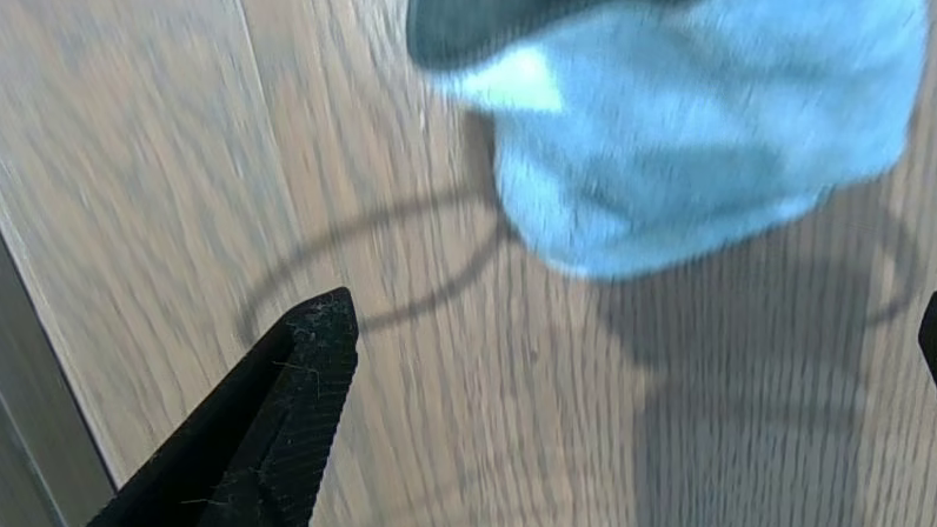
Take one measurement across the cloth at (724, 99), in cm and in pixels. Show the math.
Real span: about 12.6 cm
Opposite edges: (458, 99), (914, 99)
Span in pixels = 914 - 458 = 456 px
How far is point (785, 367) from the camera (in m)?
0.306
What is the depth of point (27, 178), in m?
0.277
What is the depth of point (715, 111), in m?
0.205
